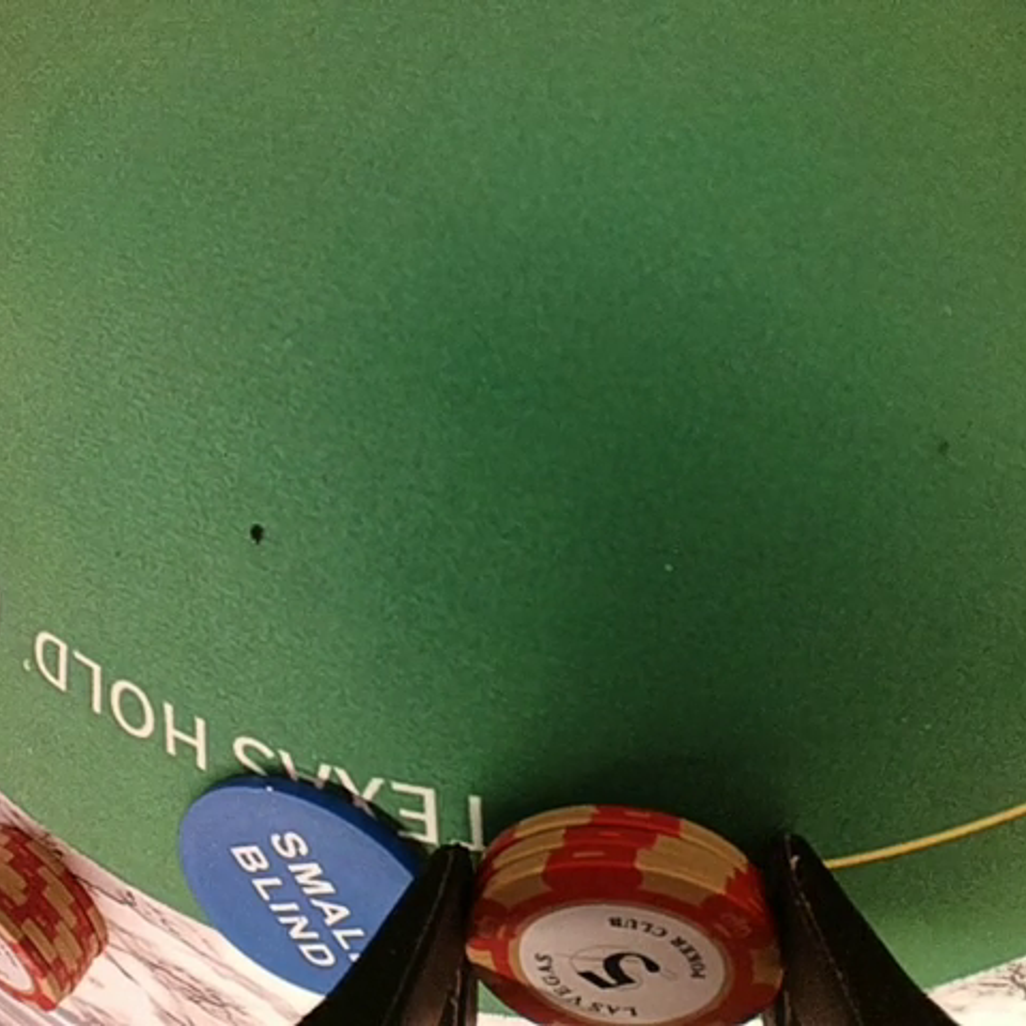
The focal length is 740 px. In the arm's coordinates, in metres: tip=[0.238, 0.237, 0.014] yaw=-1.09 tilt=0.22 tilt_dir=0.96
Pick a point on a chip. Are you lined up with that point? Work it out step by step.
Chip: at (293, 866)
Going straight down, the gripper lands at: (619, 881)
Offset right in the image ~ -0.050 m
Offset up in the image ~ -0.003 m
Image right, in the arm's axes = (cos(yaw), sin(yaw)) = (cos(-1.09), sin(-1.09)) = (0.462, -0.887)
Image up, in the arm's axes = (-sin(yaw), cos(yaw)) = (0.887, 0.462)
Move = offset right * image right + offset up * image up = -0.050 * (0.462, -0.887) + (-0.003) * (0.887, 0.462) = (-0.026, 0.043) m
New position = tip + move = (0.238, 0.237) + (-0.026, 0.043) = (0.212, 0.280) m
Length of the move = sqrt((-0.026)**2 + 0.043**2) = 0.050 m
Lined up (within 0.02 m)? 0.050 >= 0.02, so no
